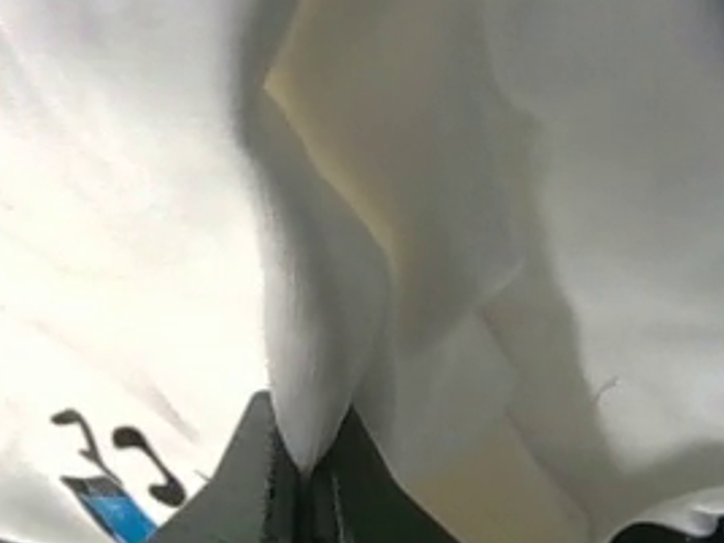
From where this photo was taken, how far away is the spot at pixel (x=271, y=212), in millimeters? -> 127 millimeters.
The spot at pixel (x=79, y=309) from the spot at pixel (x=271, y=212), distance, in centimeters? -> 7.2 centimeters or so.
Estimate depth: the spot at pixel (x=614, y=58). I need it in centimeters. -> It's roughly 13.0 centimeters from the lens.
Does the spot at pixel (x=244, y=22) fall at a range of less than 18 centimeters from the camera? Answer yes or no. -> yes
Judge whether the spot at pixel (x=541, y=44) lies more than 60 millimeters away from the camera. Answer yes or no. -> yes
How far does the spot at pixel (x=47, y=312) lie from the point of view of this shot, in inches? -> It's 7.7 inches away.
